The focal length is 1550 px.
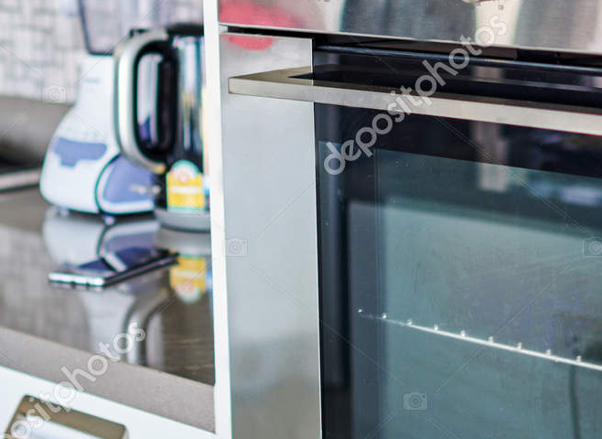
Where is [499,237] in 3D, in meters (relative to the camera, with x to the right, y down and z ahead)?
(0.15, 0.01, 1.15)

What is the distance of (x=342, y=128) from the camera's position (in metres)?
1.24

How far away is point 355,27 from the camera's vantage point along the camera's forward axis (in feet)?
3.93

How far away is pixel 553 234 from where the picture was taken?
1110mm

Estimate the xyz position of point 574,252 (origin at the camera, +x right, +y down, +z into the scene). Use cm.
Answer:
(19, 2, 110)

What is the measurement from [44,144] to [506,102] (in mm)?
1493

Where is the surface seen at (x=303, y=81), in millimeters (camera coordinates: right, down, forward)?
(2, -108, 1216)

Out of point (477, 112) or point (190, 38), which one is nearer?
point (477, 112)

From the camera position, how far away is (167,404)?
1.45 meters

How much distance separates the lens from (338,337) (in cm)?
128

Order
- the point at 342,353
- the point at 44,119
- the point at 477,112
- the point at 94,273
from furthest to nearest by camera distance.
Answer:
the point at 44,119
the point at 94,273
the point at 342,353
the point at 477,112

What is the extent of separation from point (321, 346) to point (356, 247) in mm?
94

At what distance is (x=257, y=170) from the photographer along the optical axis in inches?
51.5

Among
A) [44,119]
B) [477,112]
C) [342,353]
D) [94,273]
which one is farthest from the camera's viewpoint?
[44,119]

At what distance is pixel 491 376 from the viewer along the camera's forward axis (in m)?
1.18

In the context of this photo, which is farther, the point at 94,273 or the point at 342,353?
the point at 94,273

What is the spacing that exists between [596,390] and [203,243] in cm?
89

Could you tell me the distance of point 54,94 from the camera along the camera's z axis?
247 cm

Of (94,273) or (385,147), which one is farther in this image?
(94,273)

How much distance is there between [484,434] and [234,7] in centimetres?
41

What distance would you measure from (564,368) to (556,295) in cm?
5

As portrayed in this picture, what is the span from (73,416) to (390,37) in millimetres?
583

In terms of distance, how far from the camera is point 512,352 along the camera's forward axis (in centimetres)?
116
